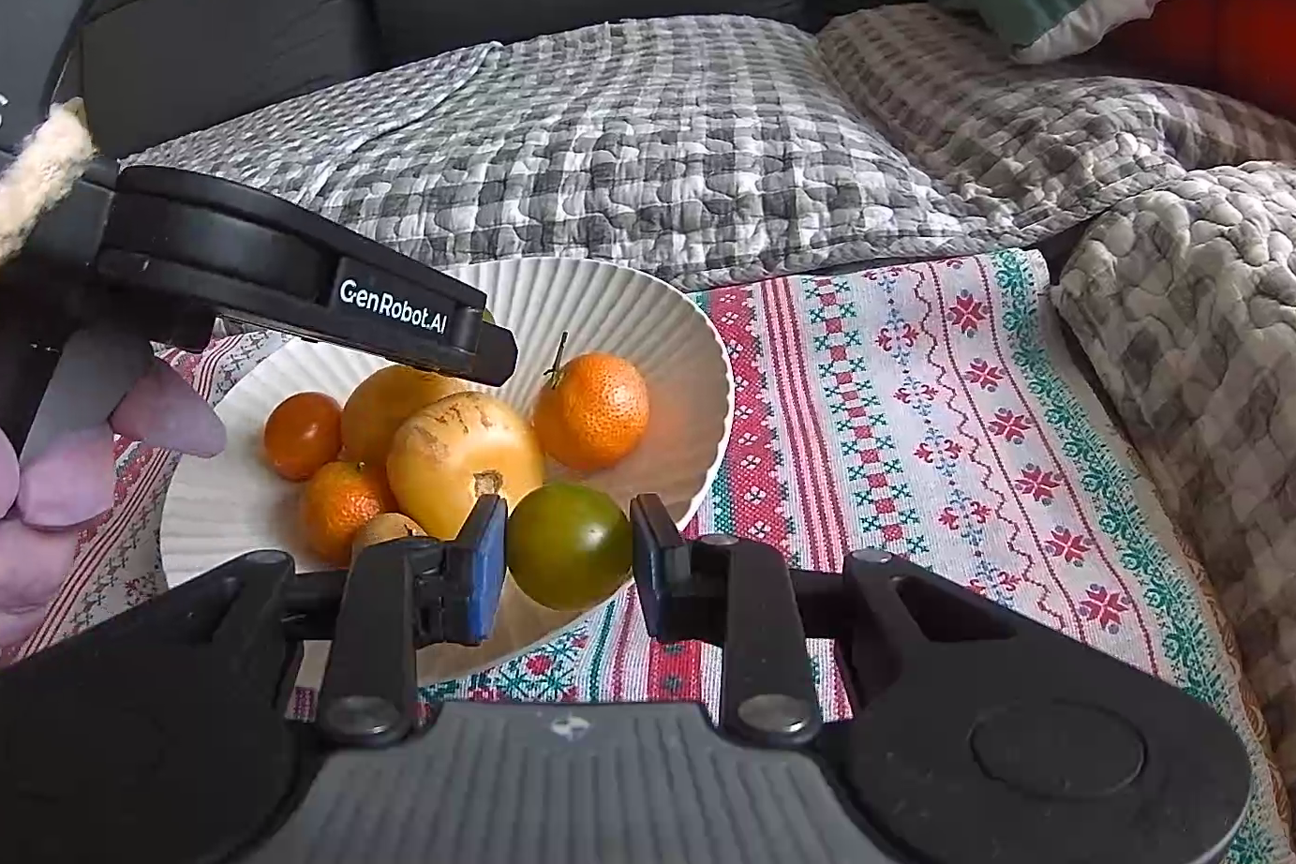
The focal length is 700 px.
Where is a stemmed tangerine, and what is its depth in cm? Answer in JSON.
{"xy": [594, 409], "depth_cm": 21.4}
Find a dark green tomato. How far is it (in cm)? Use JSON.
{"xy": [569, 527], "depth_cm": 13.5}
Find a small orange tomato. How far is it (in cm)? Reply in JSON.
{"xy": [302, 433], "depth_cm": 25.0}
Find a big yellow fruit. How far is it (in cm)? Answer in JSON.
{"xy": [465, 453], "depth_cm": 21.1}
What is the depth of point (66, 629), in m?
0.226
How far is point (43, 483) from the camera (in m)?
0.097
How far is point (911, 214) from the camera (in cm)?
28.6
